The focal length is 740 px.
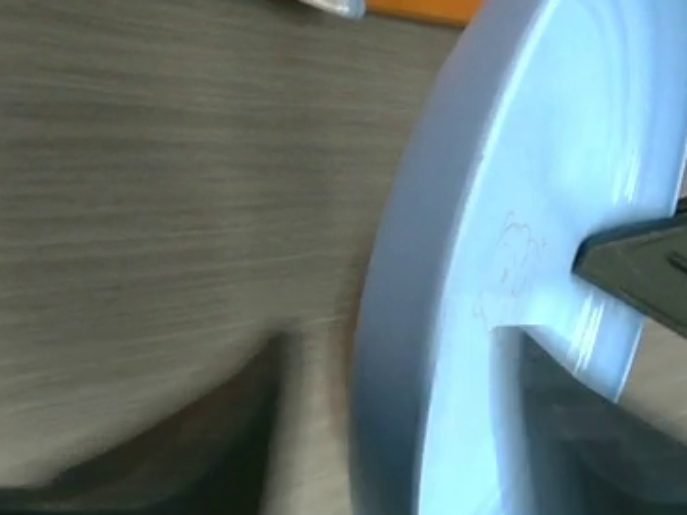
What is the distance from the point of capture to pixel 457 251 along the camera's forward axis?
0.12 meters

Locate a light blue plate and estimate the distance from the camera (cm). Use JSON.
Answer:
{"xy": [544, 259], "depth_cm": 24.1}

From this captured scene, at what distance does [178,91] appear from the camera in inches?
14.27

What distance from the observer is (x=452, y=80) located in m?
0.13

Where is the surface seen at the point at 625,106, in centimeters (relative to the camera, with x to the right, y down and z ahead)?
(9.5, -5.1, 24.0)

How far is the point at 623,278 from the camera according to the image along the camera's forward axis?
0.854ft

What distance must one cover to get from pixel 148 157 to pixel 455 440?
212mm

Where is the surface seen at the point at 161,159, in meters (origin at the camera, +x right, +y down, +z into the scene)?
(-0.083, -0.046, 0.353)

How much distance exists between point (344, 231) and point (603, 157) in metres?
0.19

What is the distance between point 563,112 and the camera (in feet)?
0.73

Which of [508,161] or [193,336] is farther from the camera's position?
[193,336]

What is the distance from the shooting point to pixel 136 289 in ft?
1.11

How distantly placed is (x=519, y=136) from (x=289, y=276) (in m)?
0.20

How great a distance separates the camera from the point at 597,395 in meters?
0.10

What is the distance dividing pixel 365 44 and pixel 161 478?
39.9cm

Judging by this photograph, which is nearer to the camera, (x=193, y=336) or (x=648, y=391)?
(x=193, y=336)

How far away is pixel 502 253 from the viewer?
21.6cm

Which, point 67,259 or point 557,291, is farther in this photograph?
point 67,259
